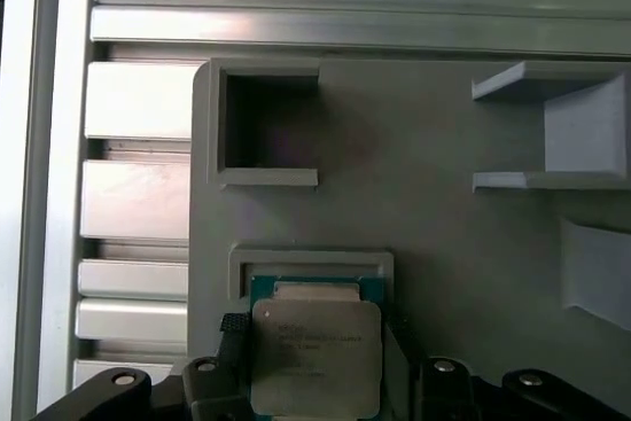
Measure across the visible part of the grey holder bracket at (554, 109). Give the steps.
Physical span ≈ 3.8 cm
Edge pixels: (554, 62), (554, 188)
Apparent span = 188 - 62 = 126 px
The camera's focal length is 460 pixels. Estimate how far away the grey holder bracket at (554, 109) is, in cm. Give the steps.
Depth = focal length * physical span / apparent span = 460 * 3.8 / 126 = 13.9 cm
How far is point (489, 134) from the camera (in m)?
0.173
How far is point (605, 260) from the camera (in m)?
0.150
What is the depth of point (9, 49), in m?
0.185
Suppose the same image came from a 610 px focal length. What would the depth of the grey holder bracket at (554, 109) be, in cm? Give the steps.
Depth = focal length * physical span / apparent span = 610 * 3.8 / 126 = 18.4 cm
